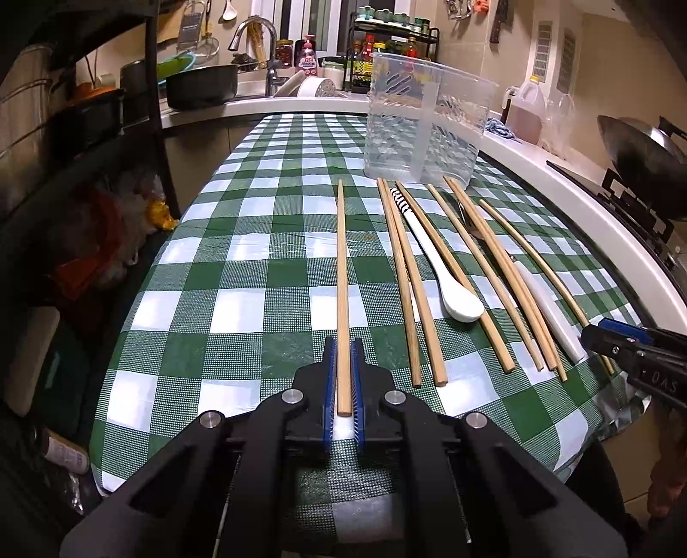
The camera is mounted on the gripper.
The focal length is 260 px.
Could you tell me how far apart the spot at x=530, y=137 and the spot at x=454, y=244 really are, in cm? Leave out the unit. 83
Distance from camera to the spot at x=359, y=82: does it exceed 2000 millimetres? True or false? False.
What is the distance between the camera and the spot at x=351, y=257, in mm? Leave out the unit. 187
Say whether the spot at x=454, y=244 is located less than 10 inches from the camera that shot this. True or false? True.
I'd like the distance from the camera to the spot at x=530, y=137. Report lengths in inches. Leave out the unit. 25
